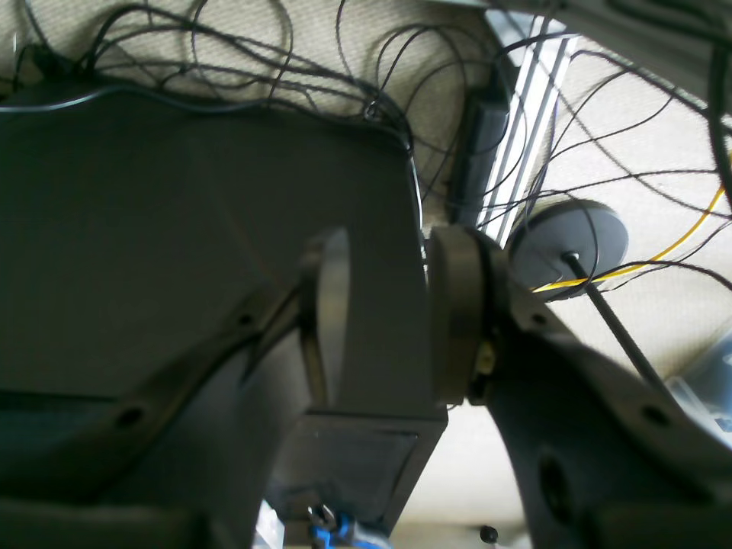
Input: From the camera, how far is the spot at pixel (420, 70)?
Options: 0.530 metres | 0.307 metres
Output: 0.530 metres
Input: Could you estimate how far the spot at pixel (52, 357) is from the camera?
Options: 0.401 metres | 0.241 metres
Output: 0.241 metres
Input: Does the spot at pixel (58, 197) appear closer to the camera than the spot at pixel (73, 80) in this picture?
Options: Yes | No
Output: Yes
